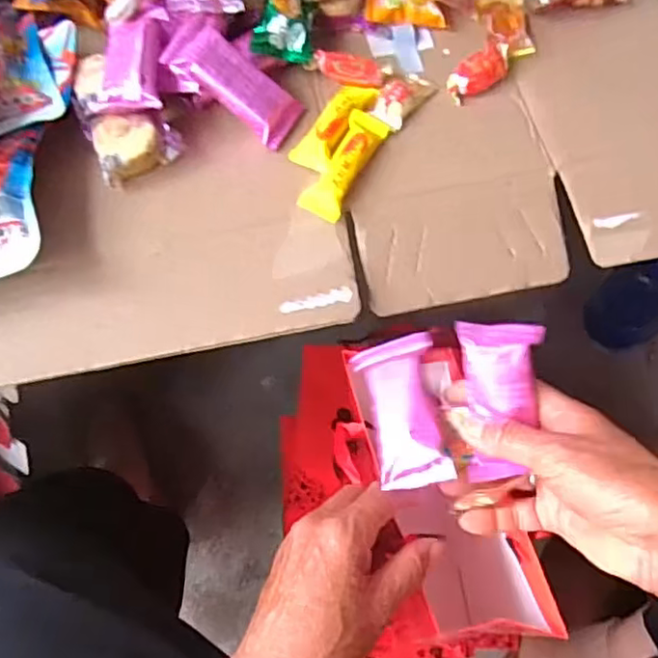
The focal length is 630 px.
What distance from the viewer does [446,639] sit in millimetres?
623

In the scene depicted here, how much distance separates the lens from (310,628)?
32.0cm

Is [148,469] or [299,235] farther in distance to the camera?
[148,469]

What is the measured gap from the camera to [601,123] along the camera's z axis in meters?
0.439

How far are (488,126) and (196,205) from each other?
206 millimetres

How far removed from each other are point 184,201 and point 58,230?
81 millimetres

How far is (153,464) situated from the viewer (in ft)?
2.548

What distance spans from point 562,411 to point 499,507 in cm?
6.9

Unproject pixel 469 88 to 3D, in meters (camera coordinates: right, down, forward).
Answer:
(0.098, -0.168, 0.440)

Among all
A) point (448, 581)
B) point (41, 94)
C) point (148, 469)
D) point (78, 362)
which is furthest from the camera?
point (148, 469)

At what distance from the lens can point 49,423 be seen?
0.735 metres

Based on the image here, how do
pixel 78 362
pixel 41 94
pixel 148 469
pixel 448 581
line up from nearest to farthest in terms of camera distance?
1. pixel 78 362
2. pixel 41 94
3. pixel 448 581
4. pixel 148 469

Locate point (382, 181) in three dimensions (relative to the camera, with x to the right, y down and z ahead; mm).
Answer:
(35, -97, 415)

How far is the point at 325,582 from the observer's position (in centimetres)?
33.2

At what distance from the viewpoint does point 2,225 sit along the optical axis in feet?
1.260

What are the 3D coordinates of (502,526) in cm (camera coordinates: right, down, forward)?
(10.1, 11.5, 36.8)

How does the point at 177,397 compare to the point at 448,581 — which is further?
the point at 177,397

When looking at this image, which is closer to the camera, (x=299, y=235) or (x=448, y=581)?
(x=299, y=235)

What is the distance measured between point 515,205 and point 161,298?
0.238m

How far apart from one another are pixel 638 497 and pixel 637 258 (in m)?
0.180

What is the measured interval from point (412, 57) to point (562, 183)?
14.7 centimetres

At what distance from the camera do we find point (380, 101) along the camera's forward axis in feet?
1.429

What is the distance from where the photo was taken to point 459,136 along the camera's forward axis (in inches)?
16.95
